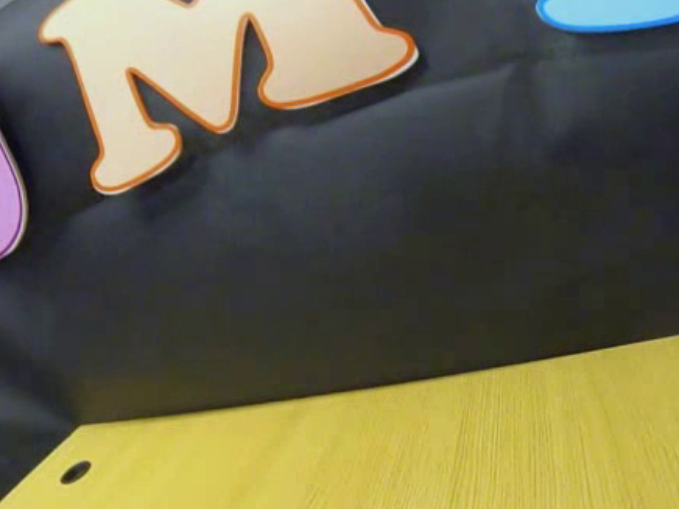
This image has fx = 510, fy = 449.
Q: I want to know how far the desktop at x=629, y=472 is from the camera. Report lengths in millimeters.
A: It's roughly 276mm from the lens.
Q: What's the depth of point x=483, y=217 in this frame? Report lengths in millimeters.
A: 469mm.
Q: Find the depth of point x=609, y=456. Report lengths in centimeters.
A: Around 30.1cm.
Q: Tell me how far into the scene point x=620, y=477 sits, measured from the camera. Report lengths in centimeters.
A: Estimated at 27.6cm.
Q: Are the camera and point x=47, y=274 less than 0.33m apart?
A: no
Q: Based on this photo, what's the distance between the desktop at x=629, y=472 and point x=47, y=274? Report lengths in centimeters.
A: About 69.8cm.
